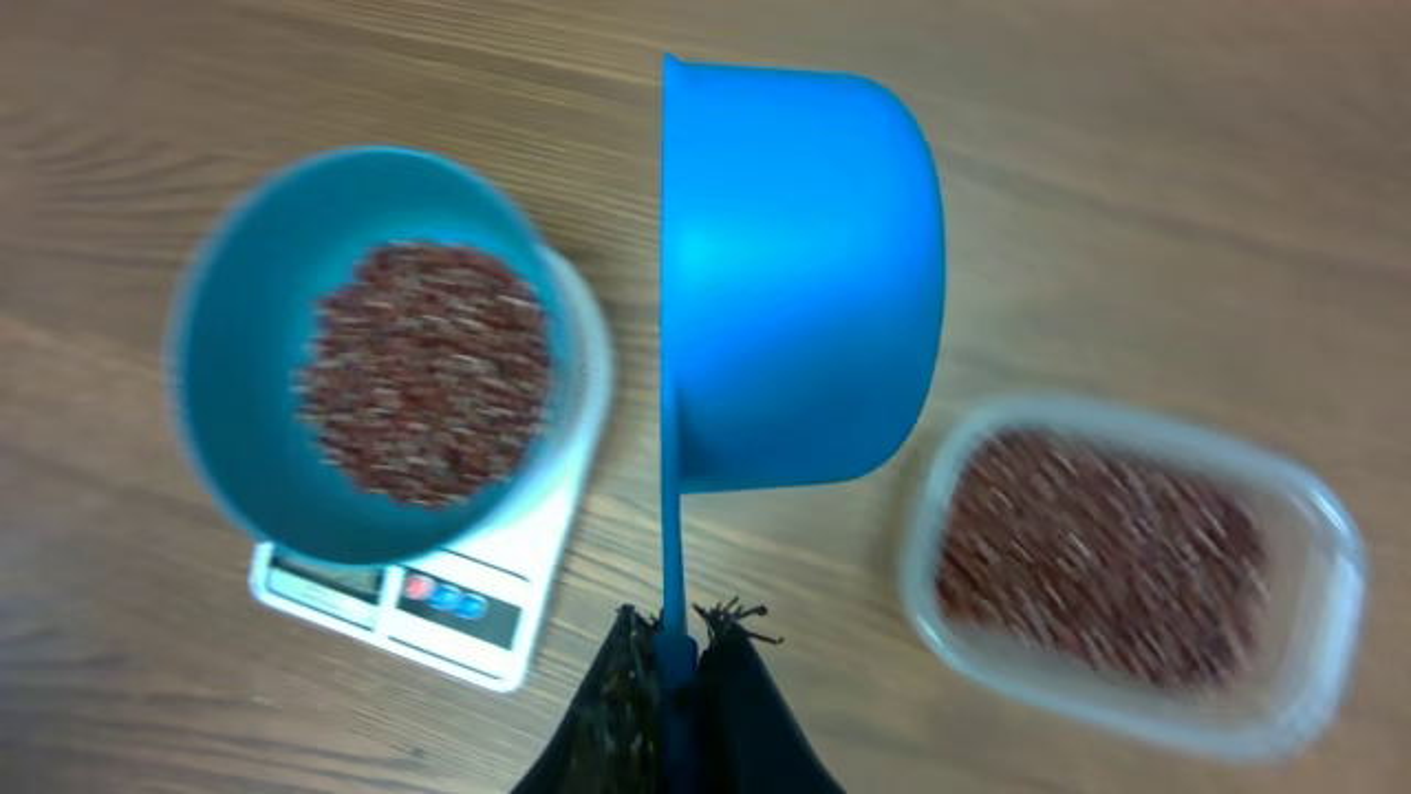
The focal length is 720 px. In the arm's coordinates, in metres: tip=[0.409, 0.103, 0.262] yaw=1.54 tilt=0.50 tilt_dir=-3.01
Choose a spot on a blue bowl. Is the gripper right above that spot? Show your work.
Blue bowl: pixel (364, 197)
Going straight down, the gripper lands at: (750, 499)
Gap right in the picture ≈ -0.167 m
Gap up in the picture ≈ 0.135 m
Picture right, in the arm's axes = (cos(yaw), sin(yaw)) = (cos(1.54), sin(1.54)) = (0.031, 1.000)
Picture up, in the arm's axes = (-sin(yaw), cos(yaw)) = (-1.000, 0.031)
Move = gap right × picture right + gap up × picture up = -0.167 × (0.031, 1.000) + 0.135 × (-1.000, 0.031) = (-0.140, -0.163) m
Target = tip + move = (0.409, 0.103) + (-0.140, -0.163) = (0.269, -0.060) m
Length of the move = √((-0.140)² + (-0.163)²) = 0.215 m
Lined up (within 0.02 m)? 0.215 ≥ 0.02, so no
